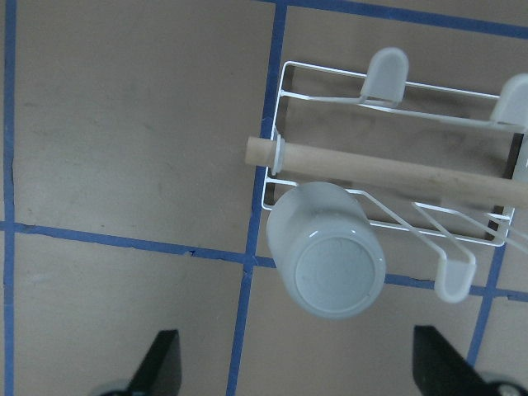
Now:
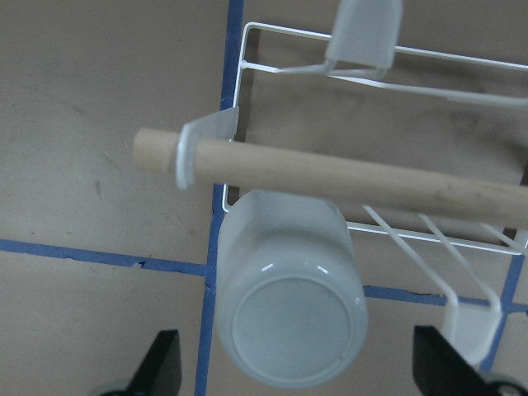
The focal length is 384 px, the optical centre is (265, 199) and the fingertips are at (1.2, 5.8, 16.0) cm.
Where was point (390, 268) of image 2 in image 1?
[397, 257]
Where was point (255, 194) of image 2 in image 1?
[299, 188]
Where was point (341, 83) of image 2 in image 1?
[359, 109]
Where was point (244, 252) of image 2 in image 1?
[301, 224]
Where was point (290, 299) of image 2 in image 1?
[334, 252]
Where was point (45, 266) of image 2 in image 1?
[111, 253]
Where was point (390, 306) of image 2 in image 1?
[396, 289]
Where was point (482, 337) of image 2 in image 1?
[463, 280]
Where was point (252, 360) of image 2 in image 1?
[307, 296]
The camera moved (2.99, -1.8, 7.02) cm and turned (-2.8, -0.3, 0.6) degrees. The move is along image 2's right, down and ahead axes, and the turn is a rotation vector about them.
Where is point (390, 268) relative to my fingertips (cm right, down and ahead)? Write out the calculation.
Same point in image 1: (397, 257)
Lens distortion: small
Without the rotation = (397, 257) rotated by (2.8, 0.3, -0.6) degrees = (399, 237)
Disparity in y = 237 − 268 = -31 px
Pixels from centre = 237 − 199 = 38 px
Depth = (focal length × move down − pixels from centre × move ahead) ÷ disparity = (384 × (-1.8) − 38 × 7.02) ÷ (-31) = (-691.2 − 266.76) ÷ (-31) = -957.96 ÷ (-31) = 30.9 cm
Right of the camera = (x − centre x) × depth ÷ focal length = (390 − 265) × 30.9 ÷ 384 = 10.1 cm
Down from the camera = (y − centre y) × depth ÷ focal length = (268 − 199) × 30.9 ÷ 384 = 5.6 cm
Offset = (right, down, depth) − fingertips = (10.1, 5.6, 30.9) − (1.2, 5.8, 16.0) = (8.9, -0.2, 14.9) cm
If I closed now, would that point be between the fingertips? no
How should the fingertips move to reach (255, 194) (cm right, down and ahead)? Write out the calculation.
Same point in image 1: (299, 188)
Lens distortion: small
Without the rotation = (299, 188) rotated by (2.8, 0.3, -0.6) degrees = (301, 169)
Disparity in x = 301 − 255 = 46 px
Pixels from centre = 301 − 265 = 36 px
Depth = (focal length × move right − pixels from centre × move ahead) ÷ disparity = (384 × 2.99 − 36 × 7.02) ÷ 46 = (1148.16 − 252.72) ÷ 46 = 895.44 ÷ 46 = 19.5 cm
Right of the camera = (x − centre x) × depth ÷ focal length = (255 − 265) × 19.5 ÷ 384 = -0.5 cm
Down from the camera = (y − centre y) × depth ÷ focal length = (194 − 199) × 19.5 ÷ 384 = -0.3 cm
Offset = (right, down, depth) − fingertips = (-0.5, -0.3, 19.5) − (1.2, 5.8, 16.0) = (-1.7, -6.1, 3.5) cm
If I closed now, would that point be between the fingertips? no
